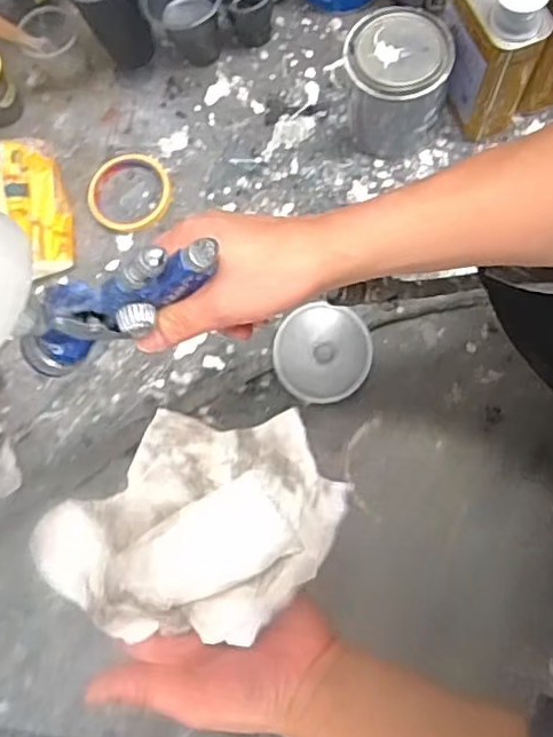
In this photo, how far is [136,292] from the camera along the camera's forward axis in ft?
1.233

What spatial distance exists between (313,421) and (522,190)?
388mm

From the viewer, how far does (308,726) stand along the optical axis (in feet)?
1.353

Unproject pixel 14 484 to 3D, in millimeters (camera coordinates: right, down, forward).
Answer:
(-253, 101, 715)

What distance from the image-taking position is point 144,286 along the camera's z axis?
37.3 centimetres

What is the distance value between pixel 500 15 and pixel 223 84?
355 mm

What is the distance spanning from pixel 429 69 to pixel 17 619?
656mm

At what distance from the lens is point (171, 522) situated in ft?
1.412

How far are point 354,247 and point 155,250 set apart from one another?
108mm

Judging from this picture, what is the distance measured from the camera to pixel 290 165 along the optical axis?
2.475 feet

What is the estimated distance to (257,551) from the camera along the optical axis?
42.7cm

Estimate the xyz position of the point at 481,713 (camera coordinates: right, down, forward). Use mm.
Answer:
(110, 174, 392)

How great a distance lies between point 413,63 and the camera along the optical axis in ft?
2.002

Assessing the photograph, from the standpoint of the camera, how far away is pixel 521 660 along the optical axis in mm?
660

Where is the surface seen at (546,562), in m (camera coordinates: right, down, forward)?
(0.255, 0.172, 0.663)

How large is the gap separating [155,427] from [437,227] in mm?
217

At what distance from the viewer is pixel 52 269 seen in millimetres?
756
